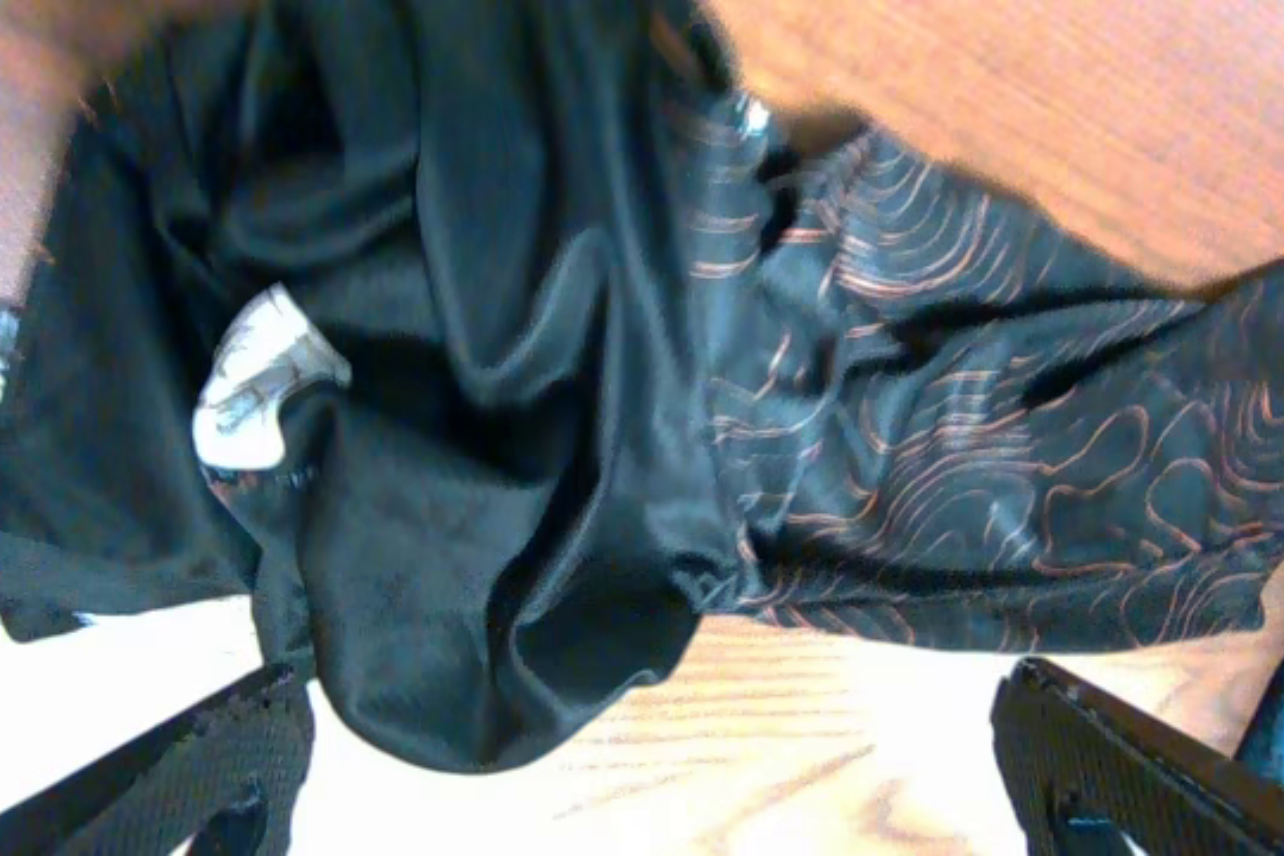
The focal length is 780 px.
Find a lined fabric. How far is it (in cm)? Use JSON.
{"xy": [752, 381], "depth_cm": 21.3}
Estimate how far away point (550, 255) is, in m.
0.158
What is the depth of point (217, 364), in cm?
15.2
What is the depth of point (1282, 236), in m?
0.407
